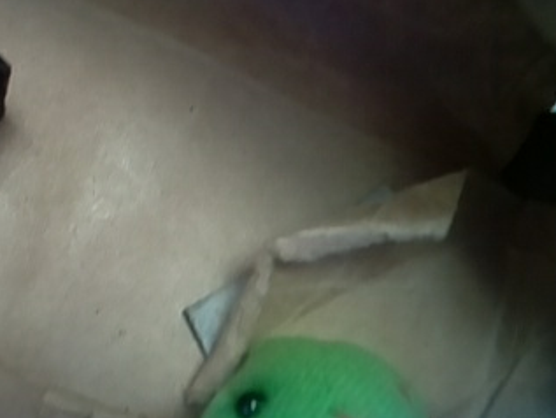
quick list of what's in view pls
fuzzy green toy, brown box or bag, beige surface
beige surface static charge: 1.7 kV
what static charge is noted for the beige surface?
The beige surface's static charge is noted as 1.7 kV.
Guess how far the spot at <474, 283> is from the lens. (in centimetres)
10.9 centimetres
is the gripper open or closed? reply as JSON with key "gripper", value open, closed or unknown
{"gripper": "unknown"}
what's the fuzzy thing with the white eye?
its eye is black; looks like a plush toy
